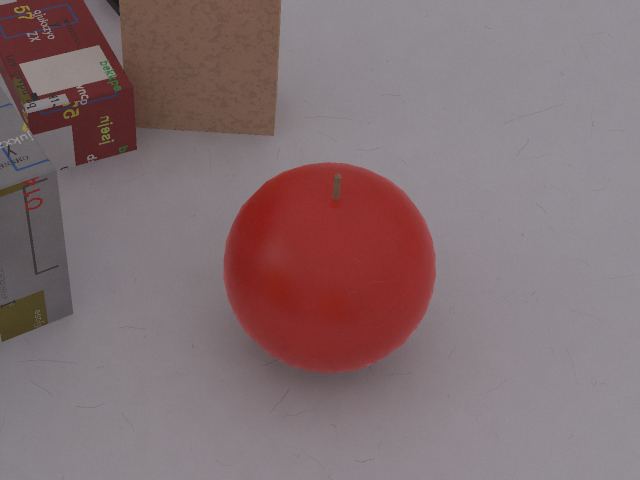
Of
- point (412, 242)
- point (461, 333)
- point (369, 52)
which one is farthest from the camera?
point (369, 52)

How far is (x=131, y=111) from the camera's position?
0.567 meters

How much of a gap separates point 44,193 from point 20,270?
0.117ft

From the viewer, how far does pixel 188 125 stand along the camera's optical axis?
591 millimetres

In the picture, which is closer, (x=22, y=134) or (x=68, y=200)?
(x=22, y=134)

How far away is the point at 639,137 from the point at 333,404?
8.29 inches

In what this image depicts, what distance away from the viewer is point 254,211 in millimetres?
475

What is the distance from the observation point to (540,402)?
0.501m

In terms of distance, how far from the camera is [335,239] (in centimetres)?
45.8

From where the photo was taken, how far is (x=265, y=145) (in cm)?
59.1

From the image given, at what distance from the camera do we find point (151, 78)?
0.573 meters

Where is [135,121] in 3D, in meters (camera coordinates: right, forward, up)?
(-0.082, 0.591, 0.052)

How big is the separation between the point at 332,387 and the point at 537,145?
6.63 inches

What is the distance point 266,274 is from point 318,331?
0.087ft

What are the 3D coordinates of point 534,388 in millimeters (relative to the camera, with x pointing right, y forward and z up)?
(81, 506, -56)

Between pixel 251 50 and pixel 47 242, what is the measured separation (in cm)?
13.1

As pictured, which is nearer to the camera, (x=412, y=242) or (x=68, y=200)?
(x=412, y=242)

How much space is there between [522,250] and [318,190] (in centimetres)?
12.2

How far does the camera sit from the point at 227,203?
22.23 inches

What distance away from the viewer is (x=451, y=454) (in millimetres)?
483

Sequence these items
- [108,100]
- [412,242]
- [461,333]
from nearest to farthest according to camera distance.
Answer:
[412,242], [461,333], [108,100]

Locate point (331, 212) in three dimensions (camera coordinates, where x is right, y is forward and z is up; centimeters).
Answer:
(0.4, 46.3, 1.0)

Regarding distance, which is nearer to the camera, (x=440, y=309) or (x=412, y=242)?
(x=412, y=242)
